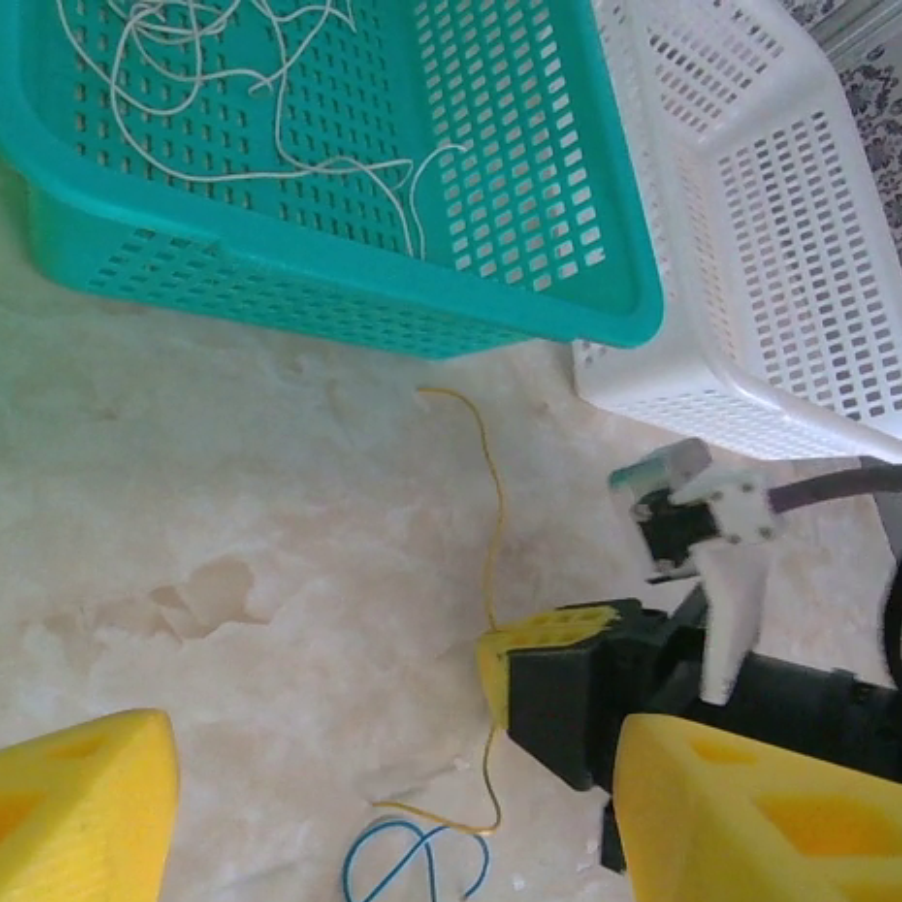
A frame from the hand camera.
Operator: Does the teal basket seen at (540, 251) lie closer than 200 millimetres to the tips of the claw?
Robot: No.
